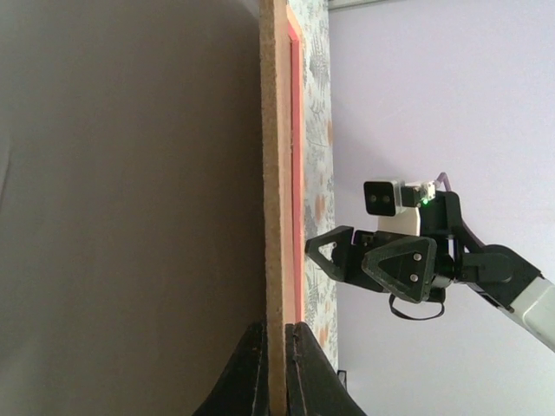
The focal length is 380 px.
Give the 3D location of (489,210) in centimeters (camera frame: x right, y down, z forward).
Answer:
(37.4, 0.4, 66.5)

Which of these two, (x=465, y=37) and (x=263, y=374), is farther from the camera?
(x=465, y=37)

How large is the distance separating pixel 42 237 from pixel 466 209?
69.4 cm

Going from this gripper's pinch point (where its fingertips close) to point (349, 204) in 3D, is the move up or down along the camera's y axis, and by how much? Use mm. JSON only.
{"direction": "up", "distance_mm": 40}

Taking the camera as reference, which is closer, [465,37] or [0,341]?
[0,341]

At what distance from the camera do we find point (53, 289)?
12.0 centimetres

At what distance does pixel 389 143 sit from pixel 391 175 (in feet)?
0.196

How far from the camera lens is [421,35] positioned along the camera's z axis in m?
0.673

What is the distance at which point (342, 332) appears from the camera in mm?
759

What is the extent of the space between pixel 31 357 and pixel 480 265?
0.433m

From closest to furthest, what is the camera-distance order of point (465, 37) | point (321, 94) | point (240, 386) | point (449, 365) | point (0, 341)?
point (240, 386), point (0, 341), point (321, 94), point (465, 37), point (449, 365)

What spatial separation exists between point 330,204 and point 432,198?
0.209 metres

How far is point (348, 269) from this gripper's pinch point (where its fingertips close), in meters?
0.357

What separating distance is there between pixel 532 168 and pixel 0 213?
0.745m

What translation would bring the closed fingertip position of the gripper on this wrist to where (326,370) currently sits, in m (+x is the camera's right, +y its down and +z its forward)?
(0.009, -0.006, -0.029)

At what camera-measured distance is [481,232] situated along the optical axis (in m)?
0.671

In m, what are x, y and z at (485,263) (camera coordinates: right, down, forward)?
(0.232, 0.062, 0.421)

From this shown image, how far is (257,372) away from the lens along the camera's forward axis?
6.6 centimetres

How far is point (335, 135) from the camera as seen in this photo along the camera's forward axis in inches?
28.56

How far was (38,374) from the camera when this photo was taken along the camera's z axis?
11.5cm

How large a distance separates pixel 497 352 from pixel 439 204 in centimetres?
39.0

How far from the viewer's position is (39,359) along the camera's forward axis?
0.378 feet

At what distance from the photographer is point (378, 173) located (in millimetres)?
711

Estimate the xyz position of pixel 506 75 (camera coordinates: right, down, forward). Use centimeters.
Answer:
(39.0, -22.6, 64.1)

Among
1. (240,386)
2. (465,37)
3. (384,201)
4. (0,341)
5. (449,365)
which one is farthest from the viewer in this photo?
(449,365)

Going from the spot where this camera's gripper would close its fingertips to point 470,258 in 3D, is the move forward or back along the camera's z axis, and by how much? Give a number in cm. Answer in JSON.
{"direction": "forward", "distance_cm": 33.0}
